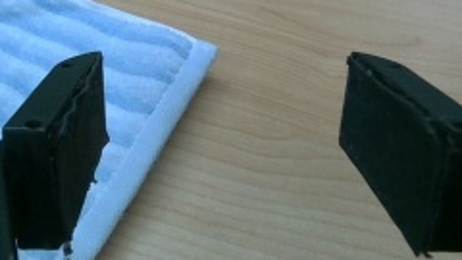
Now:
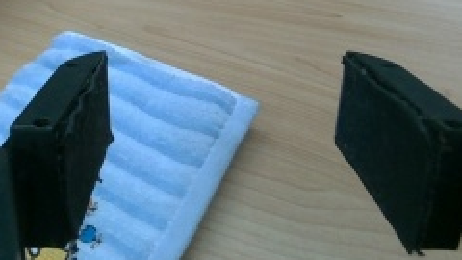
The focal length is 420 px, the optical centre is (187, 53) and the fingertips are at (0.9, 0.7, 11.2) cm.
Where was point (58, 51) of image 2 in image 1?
out of view
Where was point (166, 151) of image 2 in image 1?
[114, 99]
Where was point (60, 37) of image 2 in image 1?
out of view
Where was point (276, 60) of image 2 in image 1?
[239, 9]
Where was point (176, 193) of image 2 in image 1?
[122, 142]
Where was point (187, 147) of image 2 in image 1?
[138, 94]
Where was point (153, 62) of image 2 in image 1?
[104, 8]
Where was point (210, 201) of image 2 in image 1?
[161, 150]
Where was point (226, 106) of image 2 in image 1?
[181, 50]
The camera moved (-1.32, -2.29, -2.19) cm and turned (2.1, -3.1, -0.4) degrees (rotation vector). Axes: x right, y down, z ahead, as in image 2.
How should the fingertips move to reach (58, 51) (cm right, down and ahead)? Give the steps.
Same point in image 1: out of view, so can't triangulate
Depth by eye ≈ 27.9 cm
Right of the camera = (x - centre x) · depth / focal length = (58 - 187) · 27.9 / 420 = -8.6 cm
Down from the camera = (y - centre y) · depth / focal length = (51 - 53) · 27.9 / 420 = -0.1 cm
Offset = (right, down, depth) - fingertips = (-8.6, -0.1, 27.9) - (0.9, 0.7, 11.2) = (-9.5, -0.8, 16.7) cm
Between the fingers? no
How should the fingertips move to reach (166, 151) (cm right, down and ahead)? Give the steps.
Same point in image 1: (114, 99)
Lens distortion: small
Without the rotation = (114, 99) rotated by (-2.1, 3.1, 0.4) degrees = (137, 114)
Disparity in y = 114 - 151 = -37 px
Pixels from centre = 114 - 53 = 61 px
Depth = (focal length · move down - pixels from centre · move ahead) / disparity = (420 · (-2.29) - 61 · (-2.19)) / (-37) = (-961.8 - (-133.59)) / (-37) = -828.21 / (-37) = 22.4 cm
Right of the camera = (x - centre x) · depth / focal length = (166 - 187) · 22.4 / 420 = -1.1 cm
Down from the camera = (y - centre y) · depth / focal length = (151 - 53) · 22.4 / 420 = 5.2 cm
Offset = (right, down, depth) - fingertips = (-1.1, 5.2, 22.4) - (0.9, 0.7, 11.2) = (-2.0, 4.5, 11.2) cm
Between the fingers? no
